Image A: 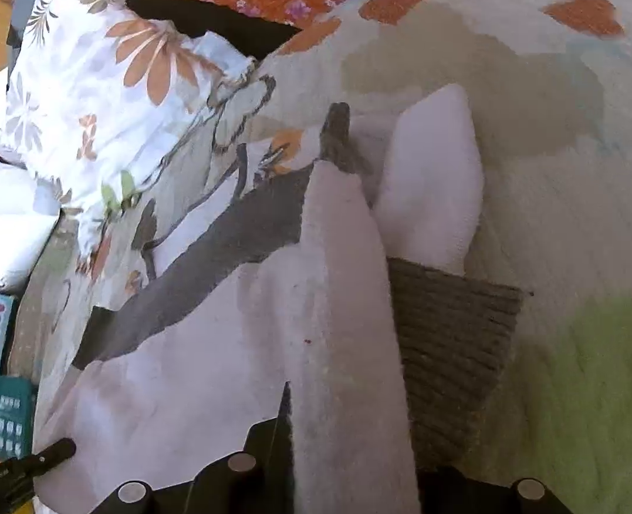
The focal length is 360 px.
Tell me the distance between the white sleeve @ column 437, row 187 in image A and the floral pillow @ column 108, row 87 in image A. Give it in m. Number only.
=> 0.441
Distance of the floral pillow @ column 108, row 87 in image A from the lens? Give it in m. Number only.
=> 0.385
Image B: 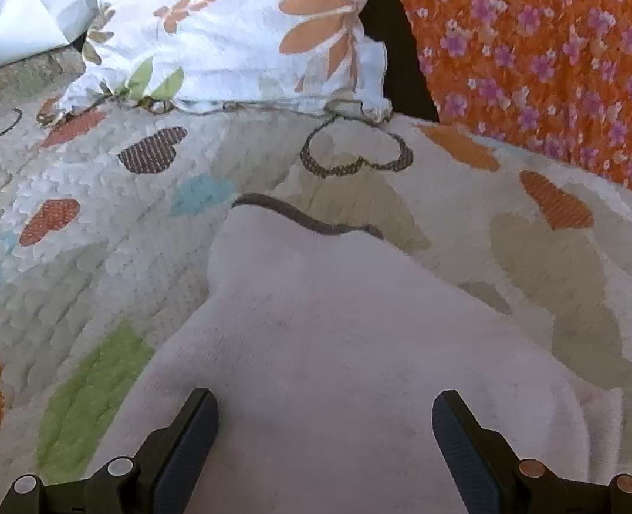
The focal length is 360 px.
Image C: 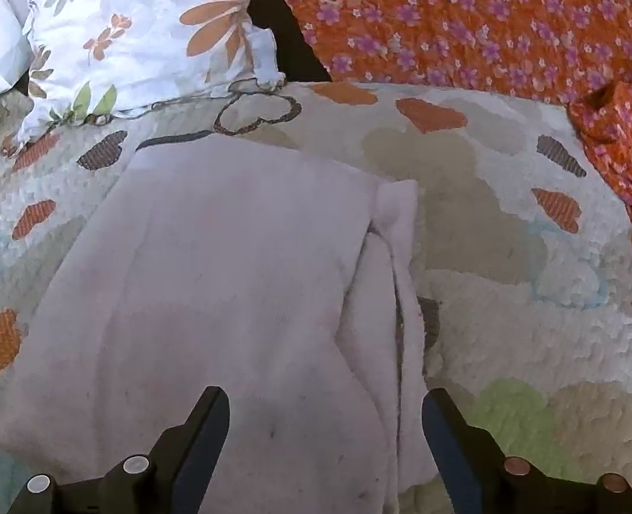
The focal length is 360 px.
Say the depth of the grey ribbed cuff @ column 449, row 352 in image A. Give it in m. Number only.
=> 0.104
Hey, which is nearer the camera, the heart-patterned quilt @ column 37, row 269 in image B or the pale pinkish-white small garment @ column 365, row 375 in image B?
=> pale pinkish-white small garment
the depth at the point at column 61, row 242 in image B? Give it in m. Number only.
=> 0.227
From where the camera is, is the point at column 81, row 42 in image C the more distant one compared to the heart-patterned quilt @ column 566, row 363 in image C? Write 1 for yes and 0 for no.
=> 1
